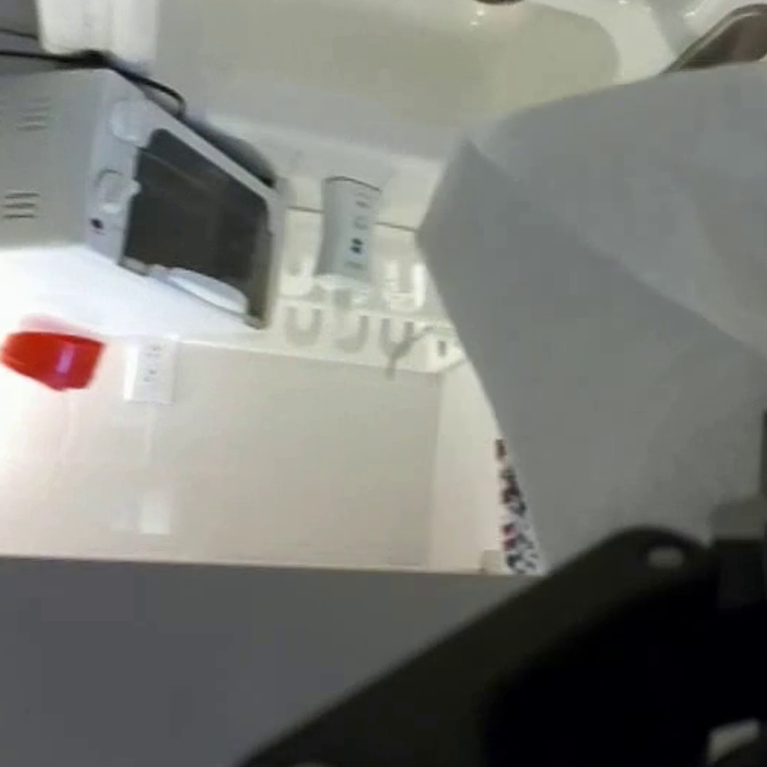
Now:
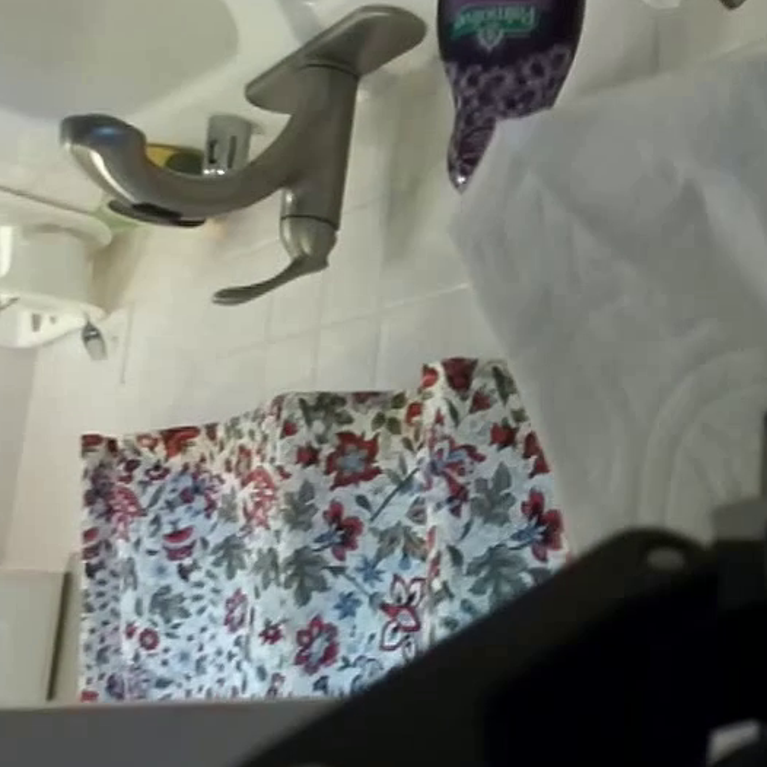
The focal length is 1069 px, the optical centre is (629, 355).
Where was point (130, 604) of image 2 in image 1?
hidden
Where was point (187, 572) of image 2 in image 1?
hidden
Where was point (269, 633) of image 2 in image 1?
hidden
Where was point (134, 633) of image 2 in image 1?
hidden
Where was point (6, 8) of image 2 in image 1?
[417, 69]
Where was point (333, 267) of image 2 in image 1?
hidden
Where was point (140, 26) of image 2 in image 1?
[526, 68]
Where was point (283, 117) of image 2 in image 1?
hidden
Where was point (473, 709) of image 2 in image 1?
on the gripper
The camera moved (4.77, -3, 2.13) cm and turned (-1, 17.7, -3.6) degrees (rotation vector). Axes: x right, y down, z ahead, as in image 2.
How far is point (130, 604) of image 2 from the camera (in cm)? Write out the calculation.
Match in image 1: hidden, so can't triangulate
Estimated depth ≈ 102.7 cm
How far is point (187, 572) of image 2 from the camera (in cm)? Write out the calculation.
Match in image 1: hidden, so can't triangulate
Estimated depth ≈ 96.7 cm
